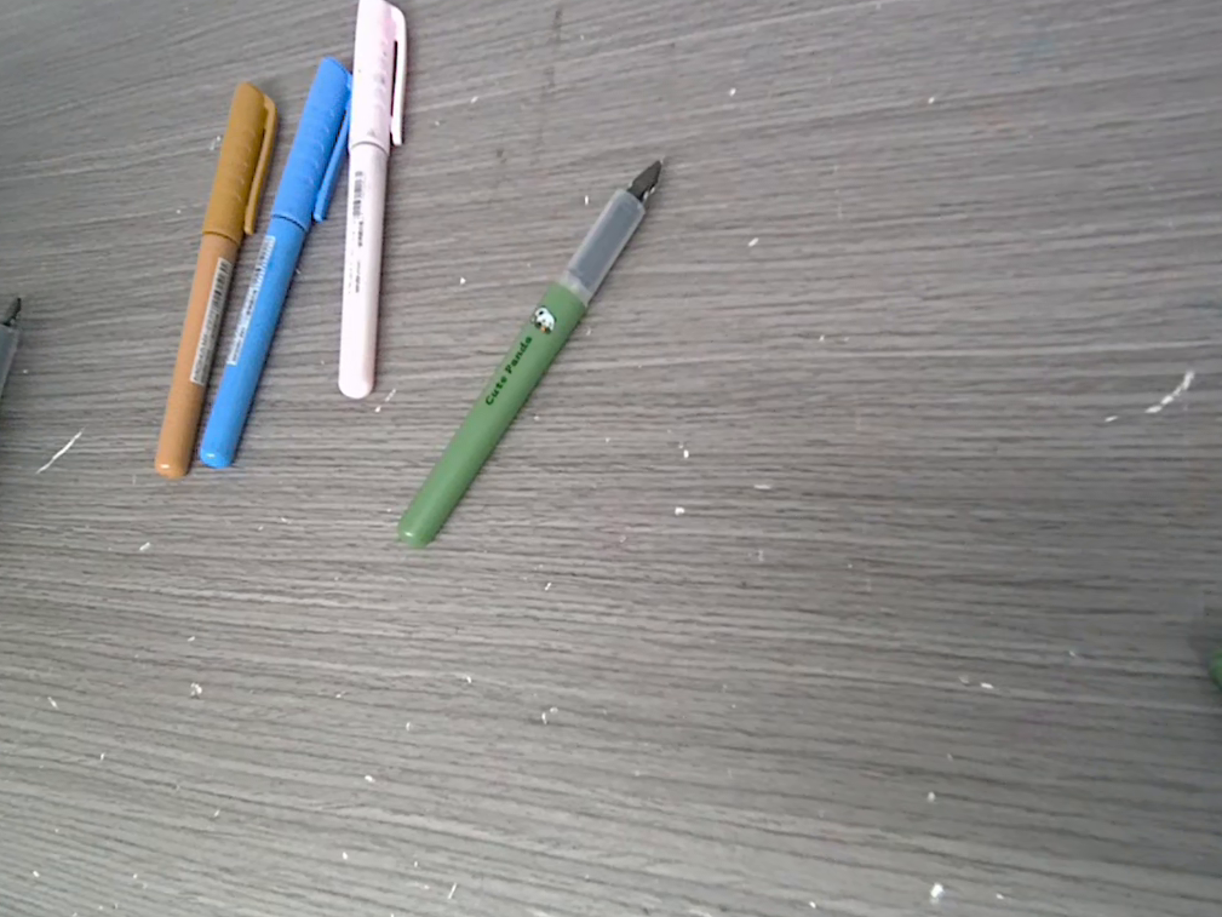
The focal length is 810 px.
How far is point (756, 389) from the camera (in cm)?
21.1
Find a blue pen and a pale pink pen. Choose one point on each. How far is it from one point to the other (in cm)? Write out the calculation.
Blue pen: at (304, 195), depth ≈ 28.1 cm
Pale pink pen: at (377, 93), depth ≈ 27.8 cm
Difference across the image ≈ 4.1 cm
Depth difference = 28.1 - 27.8 = 0.3 cm
Distance = √(difference across the image² + depth difference²) = √(4.1² + 0.3²) = 4.1 cm
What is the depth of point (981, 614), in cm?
17.9
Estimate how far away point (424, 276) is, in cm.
26.3
